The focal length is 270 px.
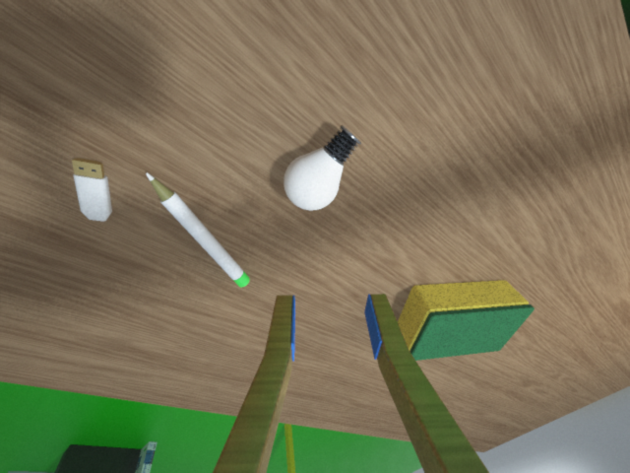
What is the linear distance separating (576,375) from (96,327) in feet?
2.521

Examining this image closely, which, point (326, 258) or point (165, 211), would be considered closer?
point (165, 211)

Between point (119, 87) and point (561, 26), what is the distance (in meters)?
0.255

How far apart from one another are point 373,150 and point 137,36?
0.472 ft

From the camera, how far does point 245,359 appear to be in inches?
12.15

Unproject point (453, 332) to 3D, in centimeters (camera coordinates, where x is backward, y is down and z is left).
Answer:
(-27.0, 9.5, -13.6)

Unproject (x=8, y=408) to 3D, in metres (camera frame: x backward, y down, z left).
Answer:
(-1.532, 0.959, 1.712)

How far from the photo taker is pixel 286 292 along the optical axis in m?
0.257

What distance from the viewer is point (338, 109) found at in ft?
0.557

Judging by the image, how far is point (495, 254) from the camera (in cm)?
27.5

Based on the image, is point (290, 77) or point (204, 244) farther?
point (204, 244)

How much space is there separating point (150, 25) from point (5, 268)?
7.77 inches

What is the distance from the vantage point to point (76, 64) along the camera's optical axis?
136 mm

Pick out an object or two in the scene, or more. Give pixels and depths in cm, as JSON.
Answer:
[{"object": "bulb", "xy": [319, 172], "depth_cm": 15.9}, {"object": "sponge", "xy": [462, 318], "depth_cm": 25.8}, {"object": "pen", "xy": [199, 232], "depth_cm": 19.2}, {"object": "plug", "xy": [92, 189], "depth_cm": 16.6}]

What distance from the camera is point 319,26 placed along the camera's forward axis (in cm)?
14.4

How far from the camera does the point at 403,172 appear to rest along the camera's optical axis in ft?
0.667

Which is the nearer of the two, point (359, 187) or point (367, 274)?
point (359, 187)

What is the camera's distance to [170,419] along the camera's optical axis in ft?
6.262
